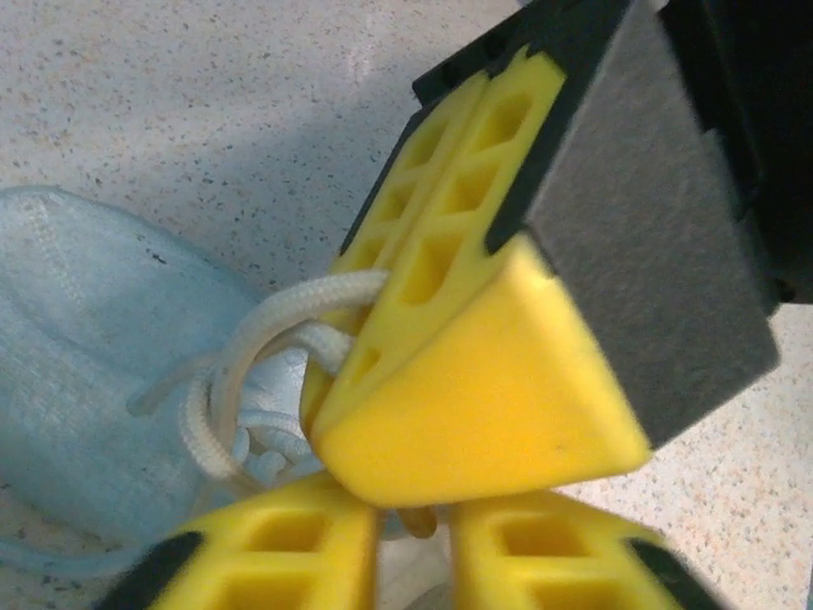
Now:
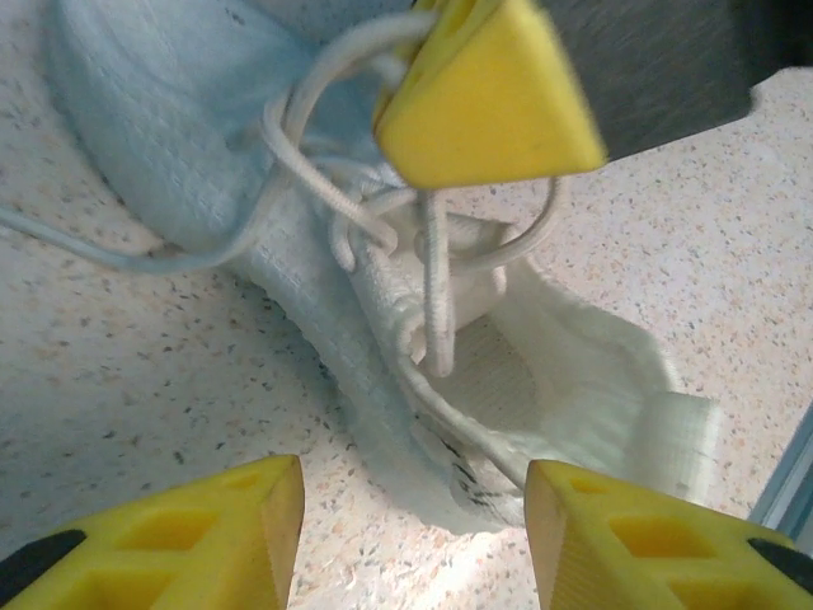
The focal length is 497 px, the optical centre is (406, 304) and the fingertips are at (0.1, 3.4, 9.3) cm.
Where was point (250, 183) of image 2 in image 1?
[156, 458]
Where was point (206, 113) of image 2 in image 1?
[107, 372]
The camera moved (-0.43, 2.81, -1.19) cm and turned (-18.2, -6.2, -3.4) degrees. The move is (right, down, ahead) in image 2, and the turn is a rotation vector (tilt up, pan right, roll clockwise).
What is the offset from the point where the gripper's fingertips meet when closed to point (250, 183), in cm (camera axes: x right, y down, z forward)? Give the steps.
Match in image 1: (156, 458)
Lens distortion: small
Corrected for the turn = (156, 458) rotated by (18.2, 6.2, 3.4) degrees = (225, 280)
Parallax in y = 280 − 183 = 97 px
Pixels from centre = 280 − 304 = -24 px
Depth = (focal length × move down − pixels from centre × move ahead) / parallax = (497 × 2.81 − (-24) × (-1.19)) / 97 = (1396.57 − 28.56) / 97 = 1368.01 / 97 = 14.1 cm
Right of the camera = (x − centre x) × depth / focal length = (250 − 406) × 14.1 / 497 = -4.4 cm
Down from the camera = (y − centre y) × depth / focal length = (183 − 304) × 14.1 / 497 = -3.4 cm
Offset = (right, down, depth) − fingertips = (-4.4, -3.4, 14.1) − (0.1, 3.4, 9.3) = (-4.5, -6.8, 4.8) cm
If I closed now, would that point be between the fingertips? no
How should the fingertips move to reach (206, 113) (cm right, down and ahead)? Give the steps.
Match in image 1: (107, 372)
Lens distortion: small
Corrected for the turn = (107, 372) rotated by (18.2, 6.2, 3.4) degrees = (174, 198)
Parallax in y = 198 − 113 = 85 px
Pixels from centre = 198 − 304 = -106 px
Depth = (focal length × move down − pixels from centre × move ahead) / parallax = (497 × 2.81 − (-106) × (-1.19)) / 85 = (1396.57 − 126.14) / 85 = 1270.43 / 85 = 14.9 cm
Right of the camera = (x − centre x) × depth / focal length = (206 − 406) × 14.9 / 497 = -6.0 cm
Down from the camera = (y − centre y) × depth / focal length = (113 − 304) × 14.9 / 497 = -5.7 cm
Offset = (right, down, depth) − fingertips = (-6.0, -5.7, 14.9) − (0.1, 3.4, 9.3) = (-6.1, -9.1, 5.6) cm
If I closed now, would that point be between the fingertips? no
